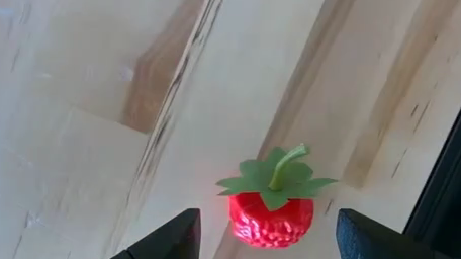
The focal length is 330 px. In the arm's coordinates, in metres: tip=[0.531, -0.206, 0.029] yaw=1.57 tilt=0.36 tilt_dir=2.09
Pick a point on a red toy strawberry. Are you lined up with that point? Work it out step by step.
Red toy strawberry: at (270, 217)
Where the gripper would land: (267, 218)
Error right in the image ≈ 0.001 m
Error up in the image ≈ 0.000 m
Image right, in the arm's axes = (cos(yaw), sin(yaw)) = (cos(1.57), sin(1.57)) = (0.001, 1.000)
Image up, in the arm's axes = (-sin(yaw), cos(yaw)) = (-1.000, 0.001)
Move = error right × image right + error up × image up = 0.001 × (0.001, 1.000) + 0.000 × (-1.000, 0.001) = (0.000, 0.001) m
New position = tip + move = (0.531, -0.206) + (0.000, 0.001) = (0.531, -0.205) m
Distance to move = √(0.000² + 0.001²) = 0.001 m
Lined up (within 0.02 m)? 0.001 < 0.02, so yes
